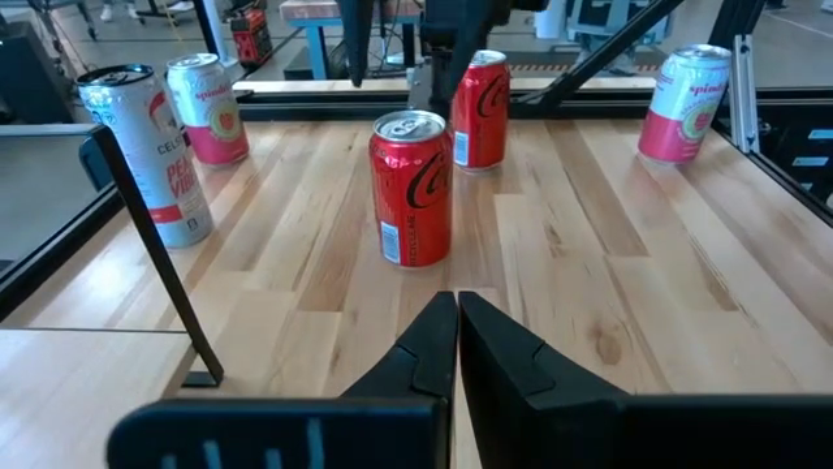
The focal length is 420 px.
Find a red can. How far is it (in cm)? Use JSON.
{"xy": [411, 138], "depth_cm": 29.8}
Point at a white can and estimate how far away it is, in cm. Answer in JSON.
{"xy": [122, 95], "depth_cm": 31.7}
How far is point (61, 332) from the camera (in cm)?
26.6
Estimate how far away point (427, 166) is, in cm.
30.7
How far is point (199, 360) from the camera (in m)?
0.299
